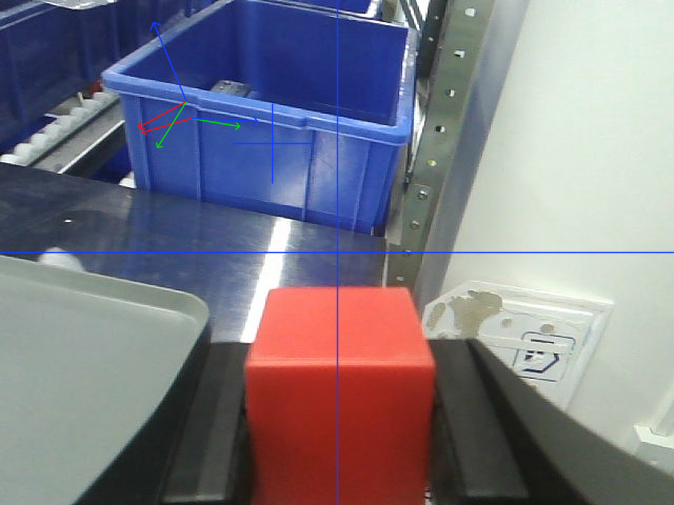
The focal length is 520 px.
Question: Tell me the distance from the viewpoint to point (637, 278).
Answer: 853 millimeters

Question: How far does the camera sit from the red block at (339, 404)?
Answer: 89 millimeters

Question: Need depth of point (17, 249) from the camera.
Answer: 498 millimeters

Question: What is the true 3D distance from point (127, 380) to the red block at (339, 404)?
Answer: 328 millimeters

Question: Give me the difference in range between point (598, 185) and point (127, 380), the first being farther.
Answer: 415 millimeters

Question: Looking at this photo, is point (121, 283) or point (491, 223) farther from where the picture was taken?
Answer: Point (491, 223)

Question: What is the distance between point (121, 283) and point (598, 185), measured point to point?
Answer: 679 millimeters

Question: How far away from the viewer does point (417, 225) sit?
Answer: 748 millimeters

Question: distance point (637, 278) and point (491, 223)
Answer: 257 millimeters

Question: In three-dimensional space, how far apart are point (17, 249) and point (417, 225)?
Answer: 489 millimeters

